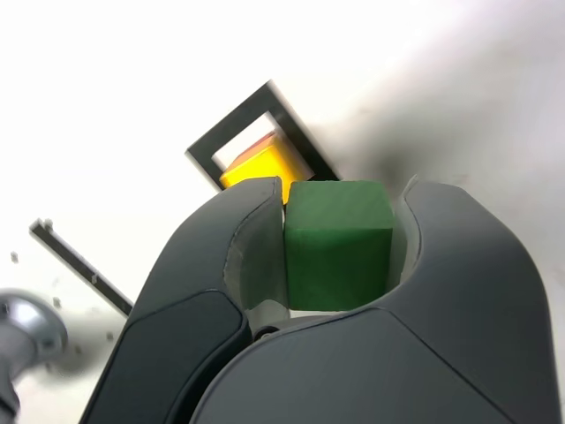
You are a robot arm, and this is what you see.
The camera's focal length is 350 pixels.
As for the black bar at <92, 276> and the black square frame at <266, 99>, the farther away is the black bar.
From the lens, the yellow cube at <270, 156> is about 26 centimeters away.
